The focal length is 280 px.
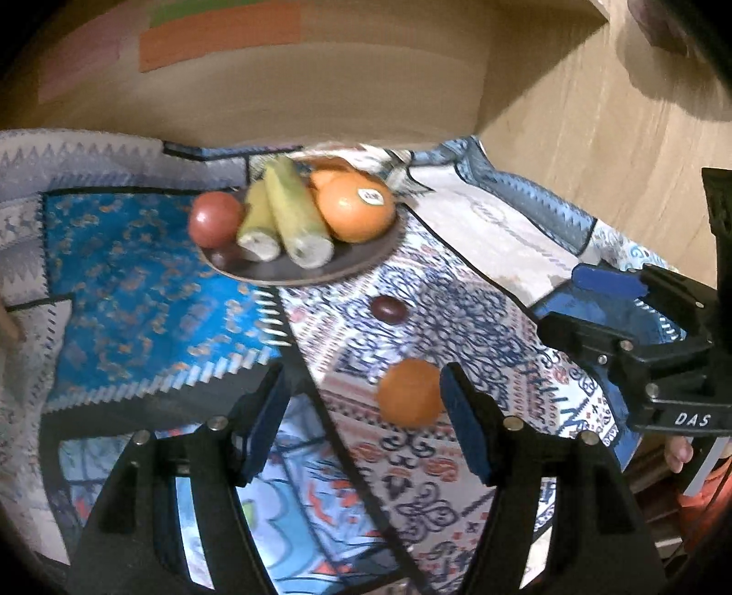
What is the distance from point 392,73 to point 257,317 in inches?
14.61

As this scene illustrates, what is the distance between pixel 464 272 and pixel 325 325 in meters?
0.133

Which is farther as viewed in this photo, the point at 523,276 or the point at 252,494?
the point at 523,276

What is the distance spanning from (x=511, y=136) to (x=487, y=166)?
73 millimetres

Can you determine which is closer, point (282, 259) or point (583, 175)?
point (282, 259)

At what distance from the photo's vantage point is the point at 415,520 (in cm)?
9.8

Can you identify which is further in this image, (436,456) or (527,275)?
(527,275)

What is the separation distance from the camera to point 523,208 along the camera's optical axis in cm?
37.2

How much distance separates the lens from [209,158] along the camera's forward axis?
0.929 ft

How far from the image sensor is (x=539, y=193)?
345 millimetres

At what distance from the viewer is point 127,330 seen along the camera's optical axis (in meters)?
0.166

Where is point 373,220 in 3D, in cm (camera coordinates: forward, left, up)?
(21.9, -0.6, 6.0)

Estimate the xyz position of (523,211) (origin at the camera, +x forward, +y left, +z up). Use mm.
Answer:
(369, -241, 129)

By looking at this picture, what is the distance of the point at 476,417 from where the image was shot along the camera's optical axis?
3.05 inches

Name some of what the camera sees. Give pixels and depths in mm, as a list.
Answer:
- plate (293, 270): 216 mm
- loose orange (408, 392): 128 mm
- tomato (214, 219): 193 mm
- patterned cloth (458, 293): 219 mm
- dark plum (389, 309): 189 mm

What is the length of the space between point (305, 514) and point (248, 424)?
6.8 centimetres

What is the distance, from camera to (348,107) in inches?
12.98

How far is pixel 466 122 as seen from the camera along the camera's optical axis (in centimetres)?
40.5
